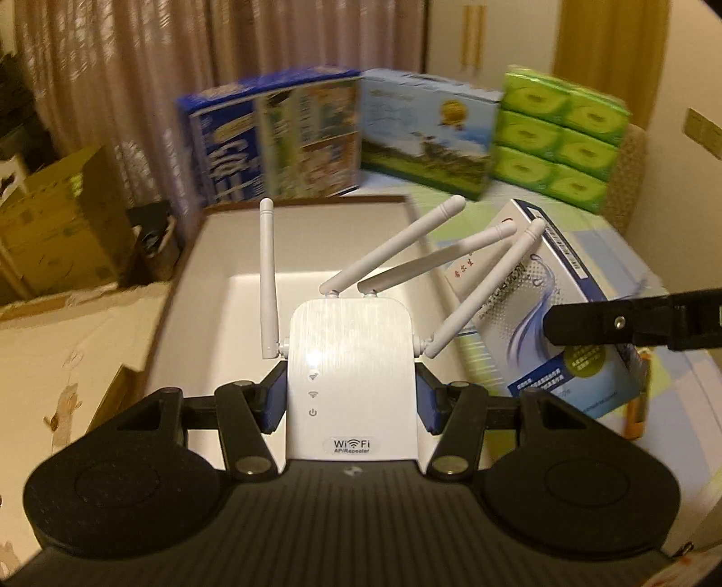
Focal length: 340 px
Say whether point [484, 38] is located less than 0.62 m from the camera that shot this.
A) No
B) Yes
A)
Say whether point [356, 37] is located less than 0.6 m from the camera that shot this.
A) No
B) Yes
A)
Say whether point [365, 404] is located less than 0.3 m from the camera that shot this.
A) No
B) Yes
B)
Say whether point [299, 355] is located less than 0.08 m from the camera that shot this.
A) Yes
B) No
B)
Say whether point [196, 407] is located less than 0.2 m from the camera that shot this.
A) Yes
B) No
A)
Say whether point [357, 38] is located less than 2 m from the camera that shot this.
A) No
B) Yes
B)
